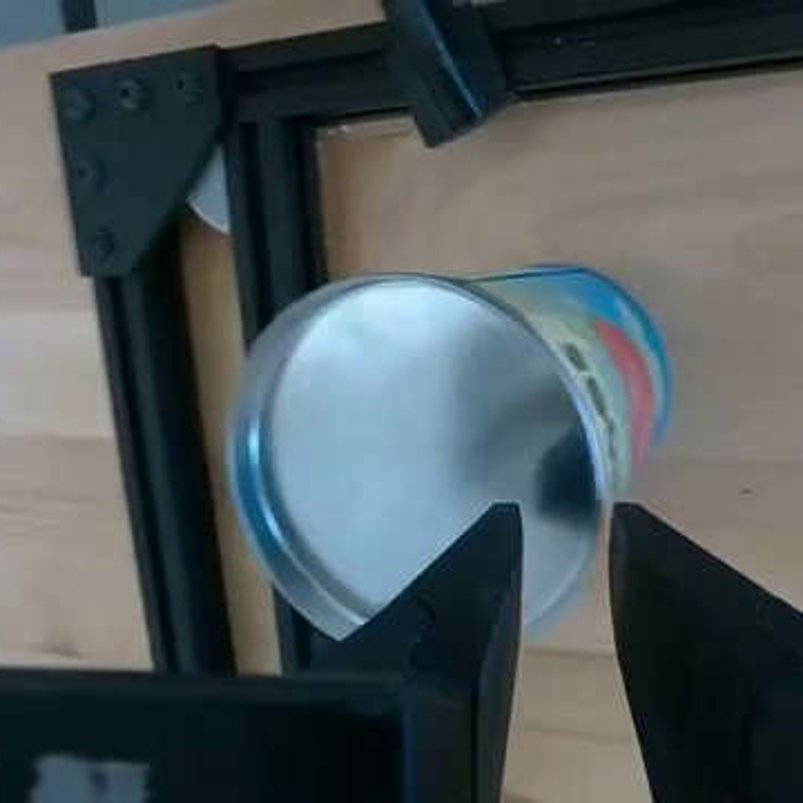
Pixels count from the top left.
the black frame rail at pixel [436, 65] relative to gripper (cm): left by 2.5, then up by 7.4, then forward by 9.9
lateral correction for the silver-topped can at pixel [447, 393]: left
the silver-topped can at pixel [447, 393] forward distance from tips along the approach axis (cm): 1.7
